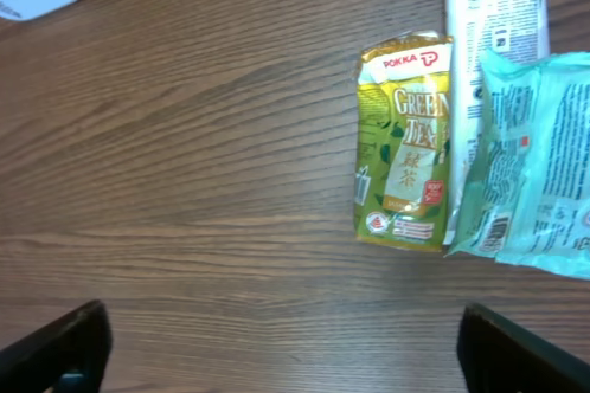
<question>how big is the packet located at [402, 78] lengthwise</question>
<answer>I'd guess 12.8cm.</answer>
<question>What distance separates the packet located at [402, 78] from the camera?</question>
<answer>Close to 22.3cm.</answer>
